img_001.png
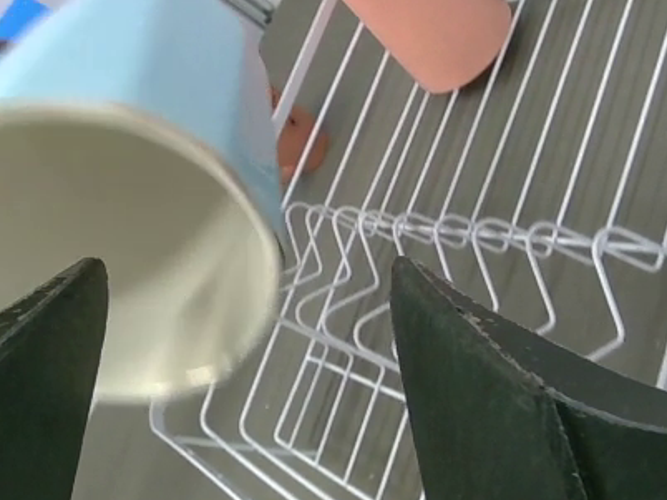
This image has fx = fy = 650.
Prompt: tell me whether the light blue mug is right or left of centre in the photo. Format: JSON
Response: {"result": "left"}

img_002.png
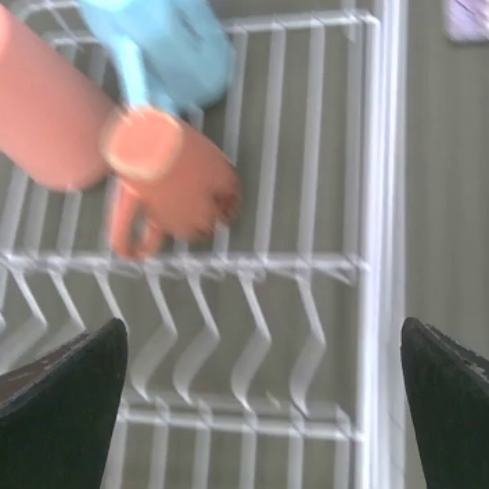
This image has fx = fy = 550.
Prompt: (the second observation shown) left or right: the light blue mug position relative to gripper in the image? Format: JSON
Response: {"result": "left"}

